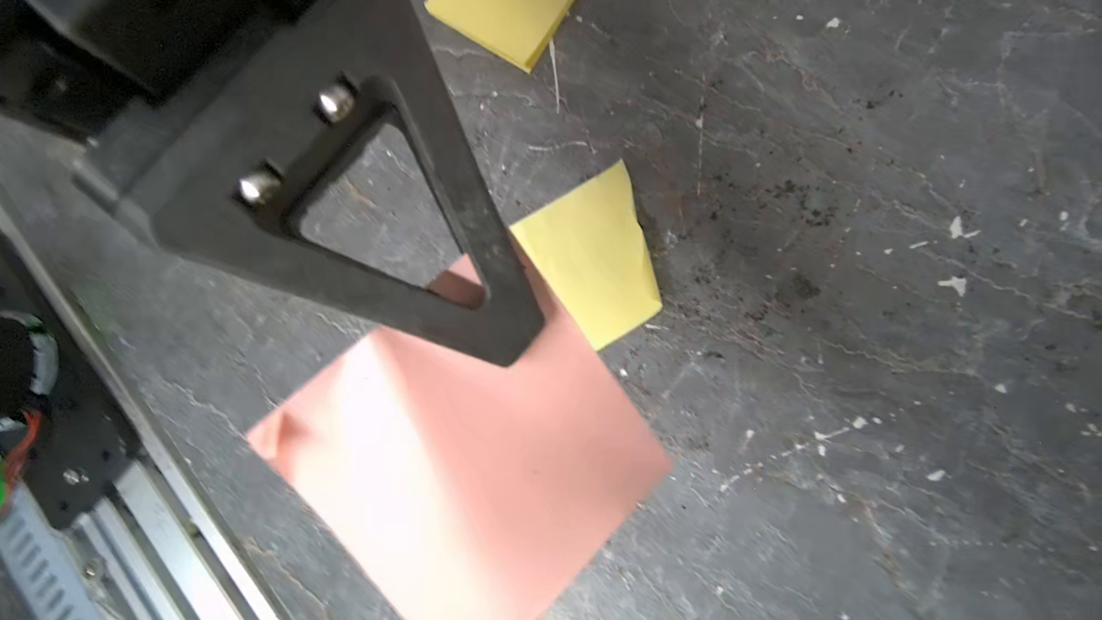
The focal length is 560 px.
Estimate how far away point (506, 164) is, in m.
0.312
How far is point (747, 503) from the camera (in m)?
0.266
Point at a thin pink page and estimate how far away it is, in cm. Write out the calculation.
Position in the image: (470, 471)
Edge pixels: (356, 559), (595, 352)
Apparent size = √((595 − 356)² + (559 − 352)²) = 316 px
Actual size ≈ 7.5 cm
Depth = focal length × actual size / apparent size = 560 × 7.5 / 316 = 13.3 cm
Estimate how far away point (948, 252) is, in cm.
25.9
